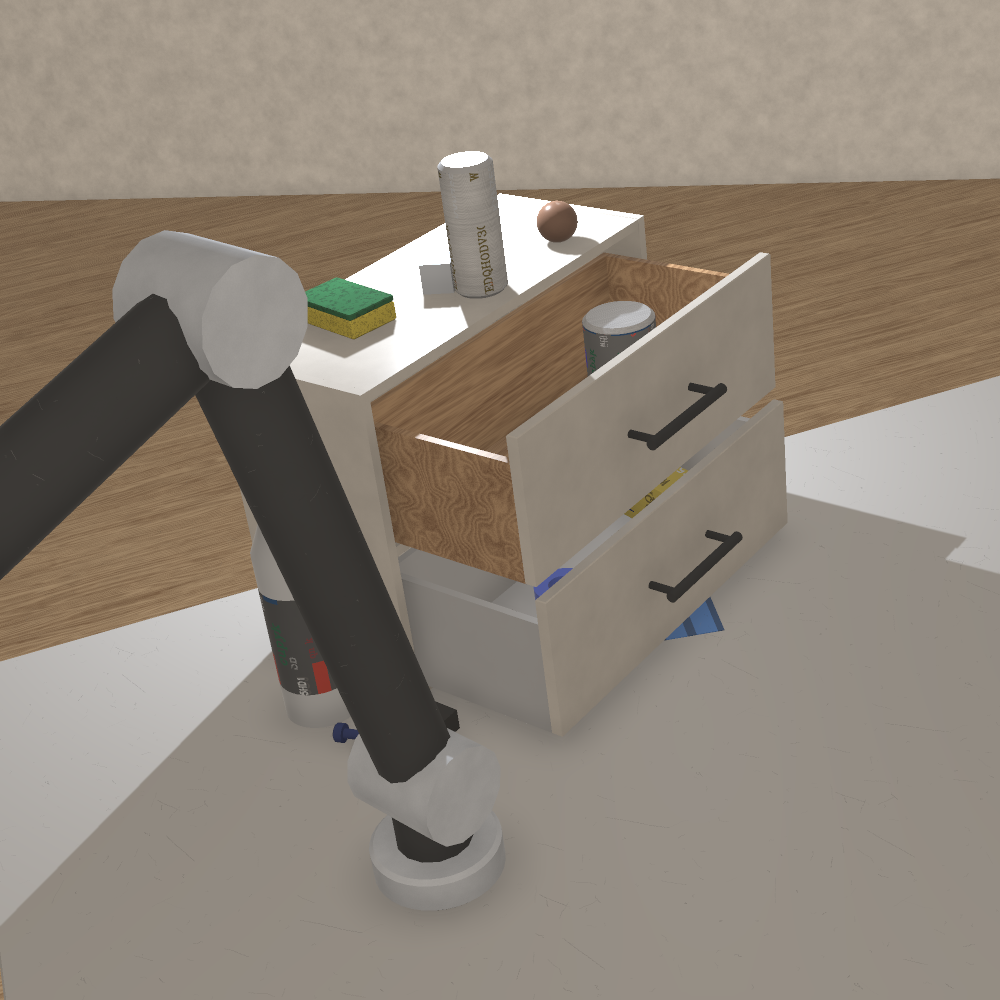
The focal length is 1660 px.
real distance the block at 436,273 to the sponge at 348,308 ... 0.11 m.
the can at 473,224 → the ball at 557,221 length ... 0.15 m.
estimated 3D distance, the point at 667,490 to the point at 418,886 ... 0.47 m.
measured distance the point at 592,594 to the point at 296,478 ... 0.46 m.
the sponge at 348,308 depth ... 1.58 m.
the ball at 557,221 z-depth ... 1.70 m.
the point at 322,188 camera depth ... 5.18 m.
true distance the point at 641,565 to the point at 322,188 ... 3.80 m.
